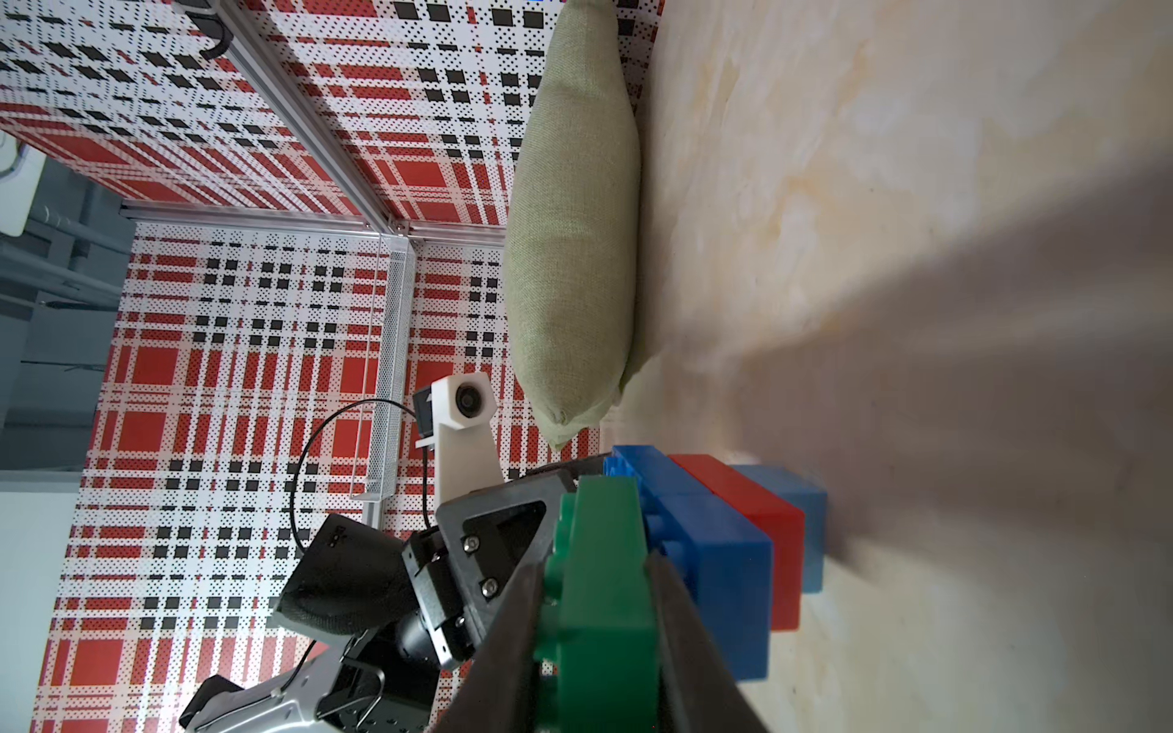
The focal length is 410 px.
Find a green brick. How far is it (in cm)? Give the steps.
Location: (602, 572)
Opposite edges: (541, 604), (653, 604)
Size in the image = 653 - 541 = 112 px
Physical size ≈ 2.2 cm
Distance = focal length * physical size / size in the image = 410 * 2.2 / 112 = 8.1 cm
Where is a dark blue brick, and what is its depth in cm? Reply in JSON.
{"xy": [710, 559], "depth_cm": 9.4}
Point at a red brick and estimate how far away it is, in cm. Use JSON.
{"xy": [756, 514], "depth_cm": 11.4}
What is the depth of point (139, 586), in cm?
71.6
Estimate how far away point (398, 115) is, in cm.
58.1
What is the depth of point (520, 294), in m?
0.376
